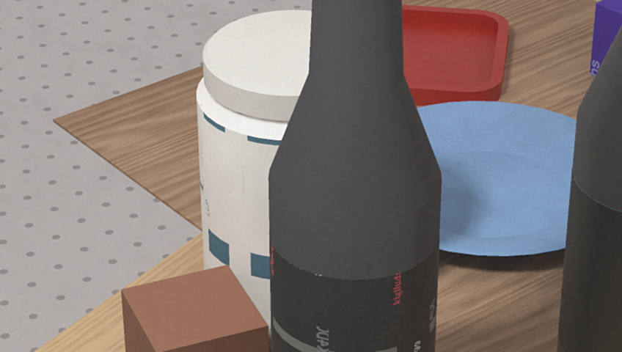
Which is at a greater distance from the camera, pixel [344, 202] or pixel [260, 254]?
Pixel [260, 254].

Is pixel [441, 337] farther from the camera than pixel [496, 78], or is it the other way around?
Pixel [496, 78].

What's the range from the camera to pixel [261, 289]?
Around 73.1 centimeters.

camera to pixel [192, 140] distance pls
Around 90.6 centimeters.

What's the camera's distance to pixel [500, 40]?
Around 97.7 centimeters.

